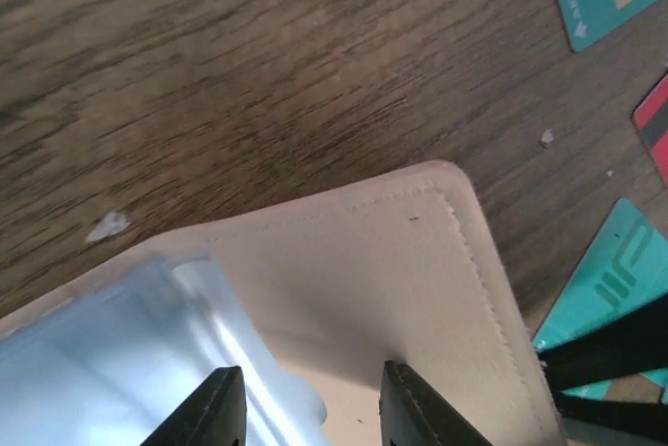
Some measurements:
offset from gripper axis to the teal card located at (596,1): 9.5 cm right, then 8.0 cm up
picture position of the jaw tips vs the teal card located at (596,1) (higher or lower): lower
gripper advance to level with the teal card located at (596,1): 9.3 cm
